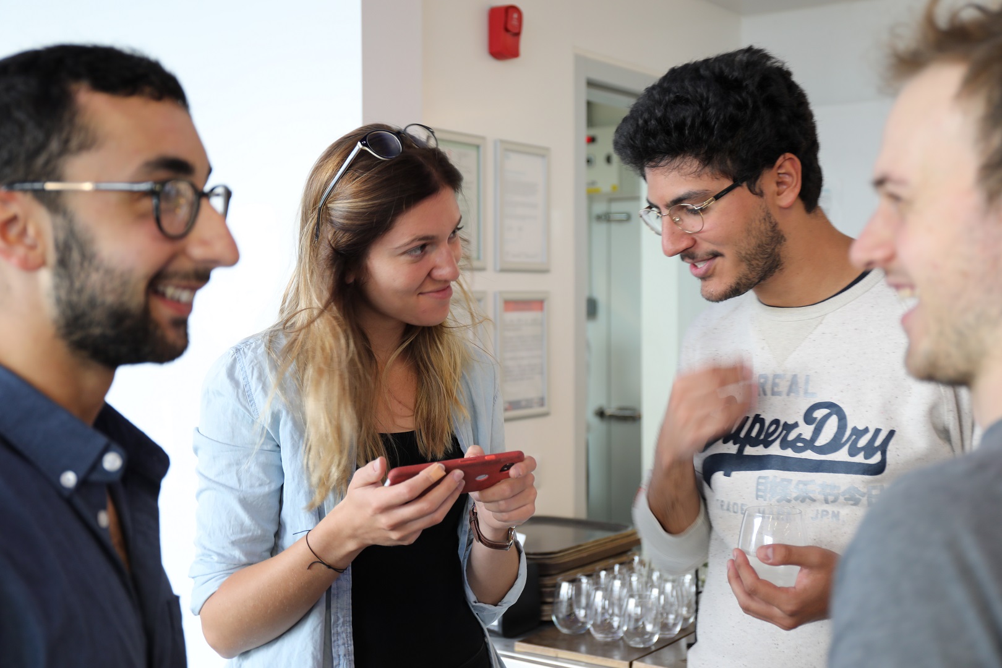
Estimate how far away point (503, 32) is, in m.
3.086
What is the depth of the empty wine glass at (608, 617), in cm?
232.0
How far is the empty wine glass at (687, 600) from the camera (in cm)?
242.8
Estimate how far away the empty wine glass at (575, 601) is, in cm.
238.7
